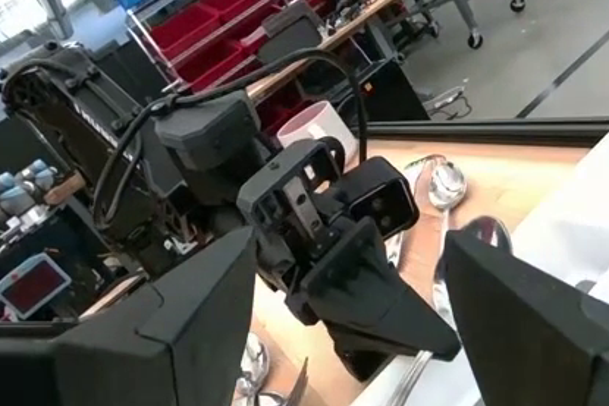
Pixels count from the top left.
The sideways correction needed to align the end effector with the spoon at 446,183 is 12 cm right.
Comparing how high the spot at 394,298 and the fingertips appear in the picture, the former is lower.
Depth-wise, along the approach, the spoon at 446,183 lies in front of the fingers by 32 cm.
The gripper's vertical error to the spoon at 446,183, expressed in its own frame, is 12 cm down.
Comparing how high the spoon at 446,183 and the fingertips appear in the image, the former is higher.
